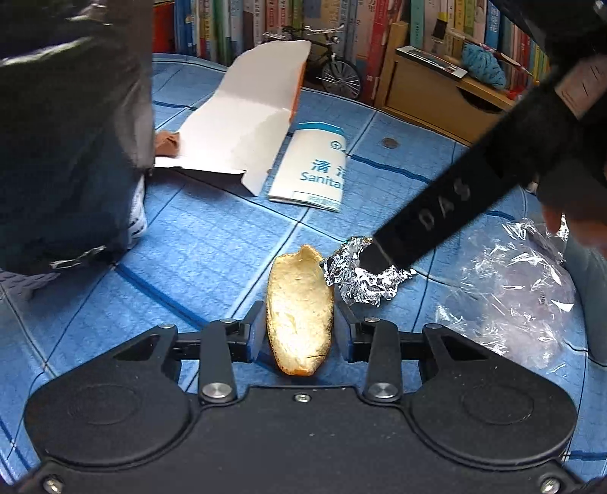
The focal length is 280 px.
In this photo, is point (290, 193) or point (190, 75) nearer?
point (290, 193)

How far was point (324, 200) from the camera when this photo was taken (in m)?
0.23

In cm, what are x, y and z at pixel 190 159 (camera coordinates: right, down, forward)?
(-11.1, -7.9, 25.6)

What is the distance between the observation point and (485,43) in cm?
24.7

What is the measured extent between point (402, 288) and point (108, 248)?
20.9 centimetres

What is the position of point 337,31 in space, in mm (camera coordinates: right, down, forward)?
(43, -265, 289)

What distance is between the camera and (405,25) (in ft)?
0.86

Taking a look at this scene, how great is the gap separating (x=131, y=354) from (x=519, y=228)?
255 mm

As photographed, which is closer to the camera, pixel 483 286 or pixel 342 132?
pixel 483 286

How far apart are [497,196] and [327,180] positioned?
17.8 centimetres

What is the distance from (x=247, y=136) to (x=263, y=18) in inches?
10.24

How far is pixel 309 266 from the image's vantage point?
0.552ft

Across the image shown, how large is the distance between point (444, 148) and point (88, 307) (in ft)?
1.31

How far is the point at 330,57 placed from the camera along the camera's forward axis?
315 millimetres

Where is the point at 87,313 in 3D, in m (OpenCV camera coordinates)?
(-0.164, 0.056, 0.163)

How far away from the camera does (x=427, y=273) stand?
204 mm

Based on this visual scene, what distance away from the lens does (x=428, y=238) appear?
0.10 metres

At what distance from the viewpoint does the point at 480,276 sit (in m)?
0.17

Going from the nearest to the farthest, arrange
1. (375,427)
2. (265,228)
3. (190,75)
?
(375,427) → (265,228) → (190,75)

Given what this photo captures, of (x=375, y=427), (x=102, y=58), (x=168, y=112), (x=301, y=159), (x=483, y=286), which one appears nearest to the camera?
(x=375, y=427)

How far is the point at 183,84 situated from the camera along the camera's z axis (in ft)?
1.19

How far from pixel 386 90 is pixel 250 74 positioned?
0.571 feet

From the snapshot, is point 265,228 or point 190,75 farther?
point 190,75
